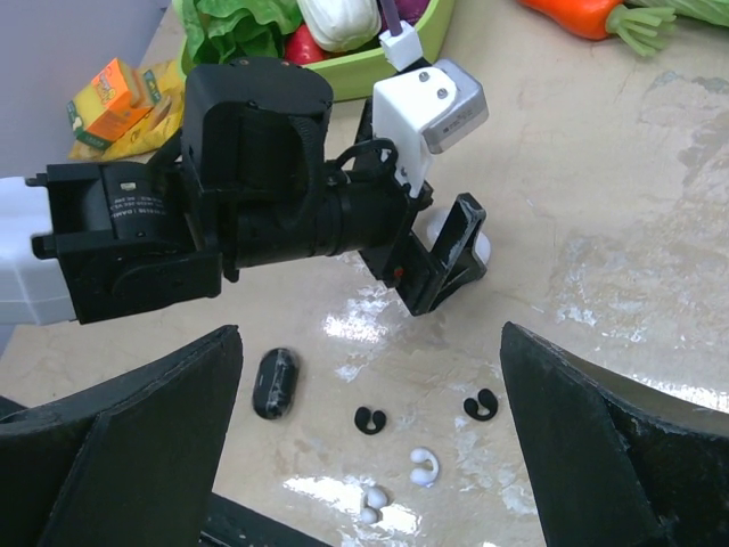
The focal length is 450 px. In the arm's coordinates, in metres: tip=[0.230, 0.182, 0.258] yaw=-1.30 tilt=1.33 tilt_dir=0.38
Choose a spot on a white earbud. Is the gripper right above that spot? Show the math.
White earbud: at (424, 478)
Going straight down, the gripper lands at: (498, 422)
Offset right in the image ≈ -0.061 m
Offset up in the image ≈ -0.040 m
Image right, in the arm's axes = (cos(yaw), sin(yaw)) = (cos(-1.30), sin(-1.30)) = (0.267, -0.964)
Image up, in the arm's axes = (-sin(yaw), cos(yaw)) = (0.964, 0.267)
Move = offset right × image right + offset up × image up = -0.061 × (0.267, -0.964) + (-0.040) × (0.964, 0.267) = (-0.055, 0.048) m
New position = tip + move = (0.230, 0.182) + (-0.055, 0.048) = (0.175, 0.230) m
Distance to move = √((-0.055)² + 0.048²) = 0.073 m
Lined up (within 0.02 m)? 0.073 ≥ 0.02, so no
